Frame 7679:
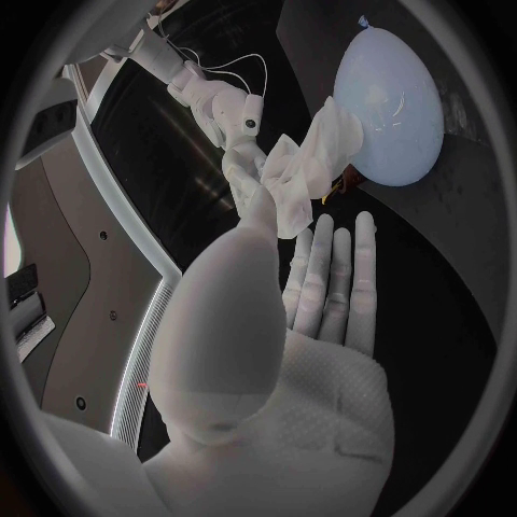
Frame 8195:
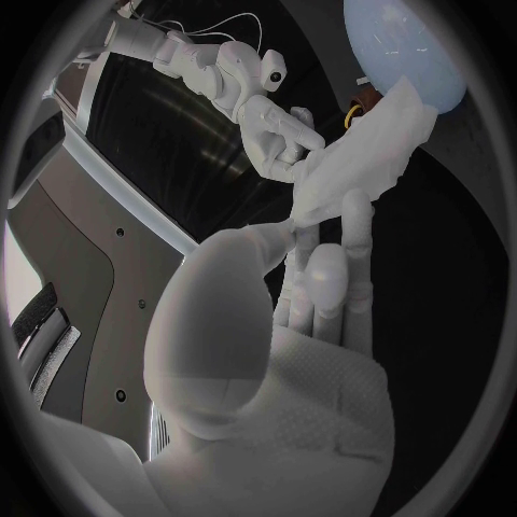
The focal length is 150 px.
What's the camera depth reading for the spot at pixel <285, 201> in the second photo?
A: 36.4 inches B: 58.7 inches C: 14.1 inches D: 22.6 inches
A
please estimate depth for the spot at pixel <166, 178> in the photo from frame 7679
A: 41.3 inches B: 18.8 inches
A
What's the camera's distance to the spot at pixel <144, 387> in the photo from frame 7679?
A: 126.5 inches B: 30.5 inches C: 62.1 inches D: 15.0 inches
B
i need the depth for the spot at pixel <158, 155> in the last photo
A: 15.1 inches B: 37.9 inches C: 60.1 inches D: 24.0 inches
B
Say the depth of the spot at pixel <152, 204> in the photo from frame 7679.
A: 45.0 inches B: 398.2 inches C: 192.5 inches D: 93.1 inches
A
